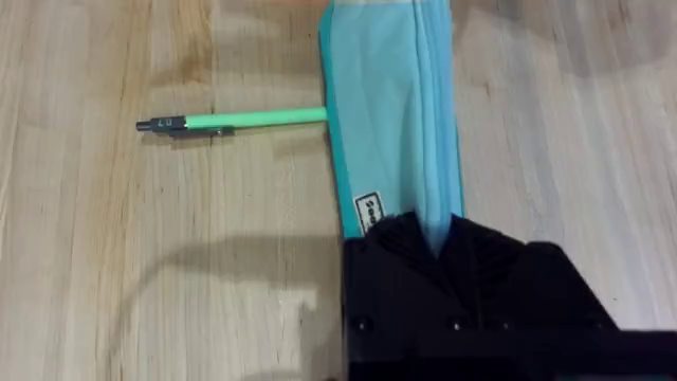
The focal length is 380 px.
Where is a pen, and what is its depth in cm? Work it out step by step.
Location: (184, 126)
Edges: (136, 129), (325, 117)
Size in pixels = √((325 − 136)² + (129 − 117)²) = 189 px
Real size ≈ 13.2 cm
Distance = focal length × real size ÷ size in pixels = 380 × 13.2 ÷ 189 = 26.5 cm
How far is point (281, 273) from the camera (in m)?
0.262
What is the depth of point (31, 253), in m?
0.258
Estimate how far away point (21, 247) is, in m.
0.259
